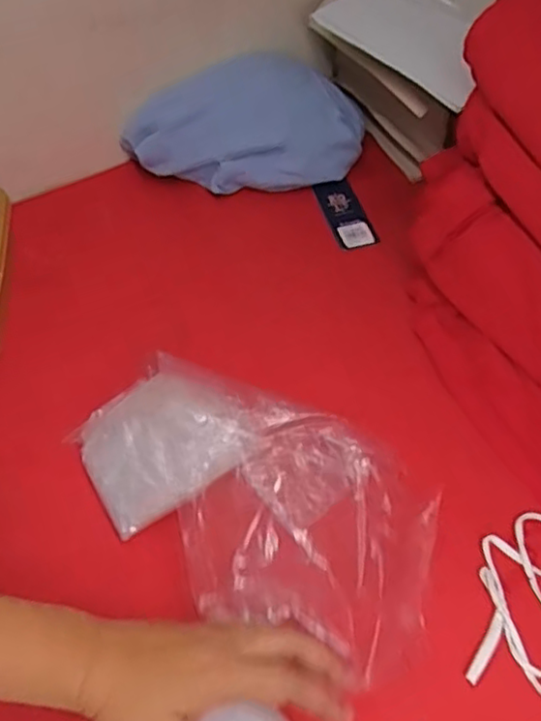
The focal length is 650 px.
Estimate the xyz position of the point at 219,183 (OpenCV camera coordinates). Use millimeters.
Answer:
(-62, -214, 764)

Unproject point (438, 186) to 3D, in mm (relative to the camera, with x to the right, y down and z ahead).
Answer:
(160, -166, 615)

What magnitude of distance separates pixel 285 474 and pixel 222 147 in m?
0.40

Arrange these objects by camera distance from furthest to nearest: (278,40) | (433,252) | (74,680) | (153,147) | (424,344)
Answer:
(278,40), (153,147), (424,344), (433,252), (74,680)

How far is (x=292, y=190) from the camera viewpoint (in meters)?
0.77

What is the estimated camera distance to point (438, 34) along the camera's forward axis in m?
0.67

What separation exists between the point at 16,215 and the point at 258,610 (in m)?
0.52

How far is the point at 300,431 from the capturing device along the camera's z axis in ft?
1.99

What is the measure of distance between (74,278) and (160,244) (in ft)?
0.35

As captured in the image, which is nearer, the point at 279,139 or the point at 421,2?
the point at 421,2

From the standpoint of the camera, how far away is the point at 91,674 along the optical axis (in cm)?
40.3

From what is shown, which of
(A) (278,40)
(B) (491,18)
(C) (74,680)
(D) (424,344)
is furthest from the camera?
(A) (278,40)

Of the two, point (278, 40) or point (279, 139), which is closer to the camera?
point (279, 139)

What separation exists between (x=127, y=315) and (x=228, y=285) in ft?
0.40

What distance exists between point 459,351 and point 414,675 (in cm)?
29.2

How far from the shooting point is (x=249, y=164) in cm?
75.6

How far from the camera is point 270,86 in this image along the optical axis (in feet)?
2.49

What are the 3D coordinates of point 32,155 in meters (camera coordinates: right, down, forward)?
(-0.300, -0.259, 0.783)

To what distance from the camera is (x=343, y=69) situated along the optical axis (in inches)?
32.95

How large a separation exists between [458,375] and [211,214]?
34.0cm

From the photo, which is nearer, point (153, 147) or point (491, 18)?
point (491, 18)

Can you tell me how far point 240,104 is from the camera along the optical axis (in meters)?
0.75

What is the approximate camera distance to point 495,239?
563mm
